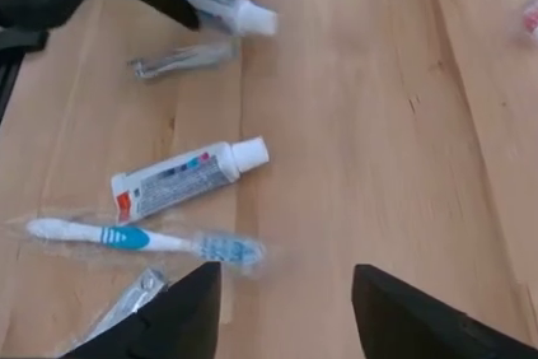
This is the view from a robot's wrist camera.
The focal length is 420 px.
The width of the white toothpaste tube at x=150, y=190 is 2.6 centimetres.
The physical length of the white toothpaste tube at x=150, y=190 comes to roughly 9.9 centimetres.
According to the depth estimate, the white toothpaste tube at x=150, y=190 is 25.0 centimetres from the camera.
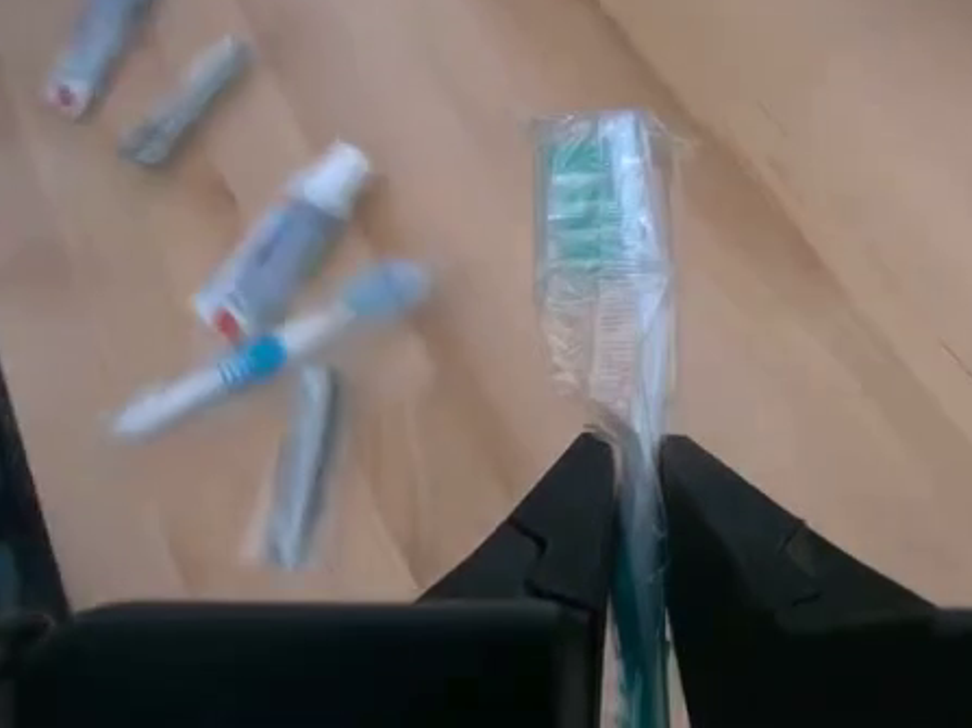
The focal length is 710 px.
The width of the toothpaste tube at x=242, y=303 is 2.9 centimetres.
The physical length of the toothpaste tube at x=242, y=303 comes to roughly 9.7 centimetres.
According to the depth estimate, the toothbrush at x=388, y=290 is 27.3 centimetres from the camera.
